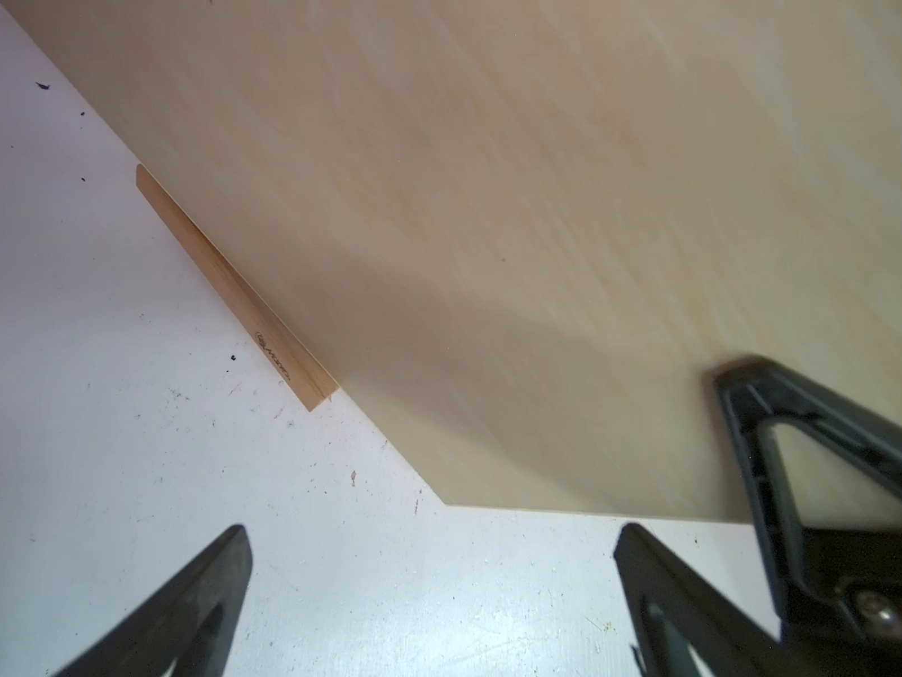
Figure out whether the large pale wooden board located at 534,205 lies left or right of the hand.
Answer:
Right.
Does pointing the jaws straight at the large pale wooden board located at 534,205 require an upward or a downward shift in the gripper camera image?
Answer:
Up.
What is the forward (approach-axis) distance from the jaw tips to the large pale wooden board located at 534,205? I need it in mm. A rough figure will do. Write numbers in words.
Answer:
Fifty-two millimetres.
